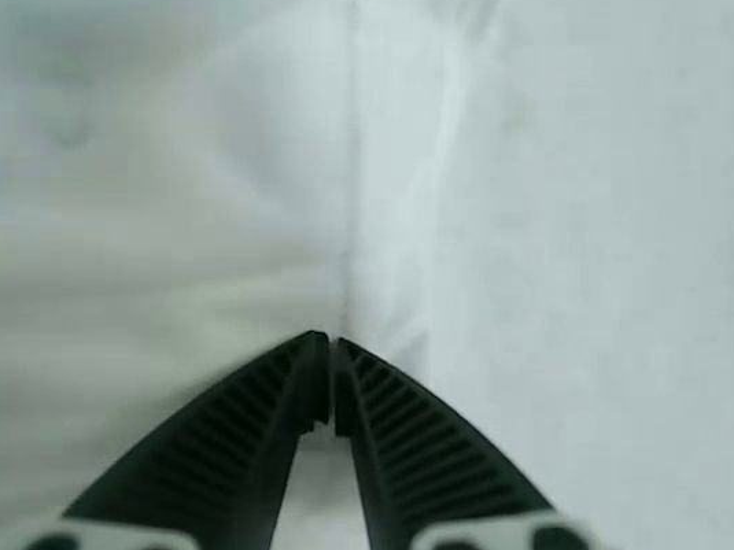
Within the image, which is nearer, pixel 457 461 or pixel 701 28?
pixel 457 461

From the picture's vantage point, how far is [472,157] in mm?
129

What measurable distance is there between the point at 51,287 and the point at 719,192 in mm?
142

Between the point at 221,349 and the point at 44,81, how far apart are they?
0.07 metres

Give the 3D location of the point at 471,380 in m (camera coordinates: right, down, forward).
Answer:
(0.023, 0.023, 0.135)

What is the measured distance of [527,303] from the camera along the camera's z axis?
133mm

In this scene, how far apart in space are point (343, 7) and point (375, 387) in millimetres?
76

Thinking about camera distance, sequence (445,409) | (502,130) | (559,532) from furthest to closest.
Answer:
(502,130) → (445,409) → (559,532)

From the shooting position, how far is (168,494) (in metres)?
0.09

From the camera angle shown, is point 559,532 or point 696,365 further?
point 696,365

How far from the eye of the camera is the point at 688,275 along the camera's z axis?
5.22 inches

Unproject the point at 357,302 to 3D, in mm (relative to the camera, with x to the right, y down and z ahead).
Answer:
(-2, 6, 133)

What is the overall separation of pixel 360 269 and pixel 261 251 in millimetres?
21

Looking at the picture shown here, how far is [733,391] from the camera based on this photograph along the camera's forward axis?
13.6 centimetres

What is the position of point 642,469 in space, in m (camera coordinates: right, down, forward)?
(0.061, 0.043, 0.138)

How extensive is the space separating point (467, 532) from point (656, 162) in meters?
0.09

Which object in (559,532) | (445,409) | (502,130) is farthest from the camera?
(502,130)

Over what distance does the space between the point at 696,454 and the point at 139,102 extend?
0.14 metres

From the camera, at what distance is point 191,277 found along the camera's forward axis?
0.13m

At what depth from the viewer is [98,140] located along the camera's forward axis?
0.13 m

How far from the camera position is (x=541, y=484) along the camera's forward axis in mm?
139

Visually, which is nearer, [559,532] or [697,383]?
[559,532]

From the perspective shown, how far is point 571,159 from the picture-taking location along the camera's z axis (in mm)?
129
